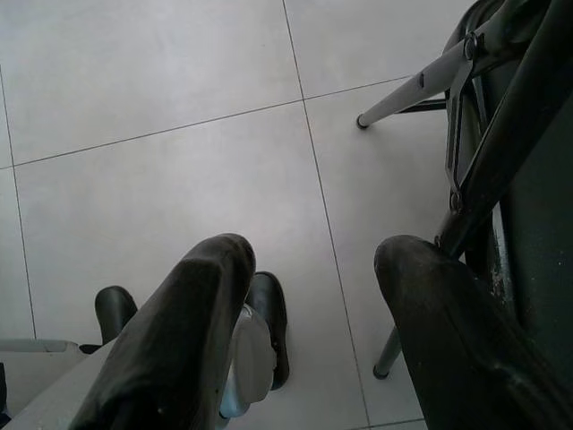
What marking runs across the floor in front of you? Thin dark lines in a grid
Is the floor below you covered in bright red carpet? No, the floor is covered in pale grey tiles.
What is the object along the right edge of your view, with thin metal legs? A folding chair
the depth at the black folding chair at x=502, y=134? It's roughly 166 mm from the lens.
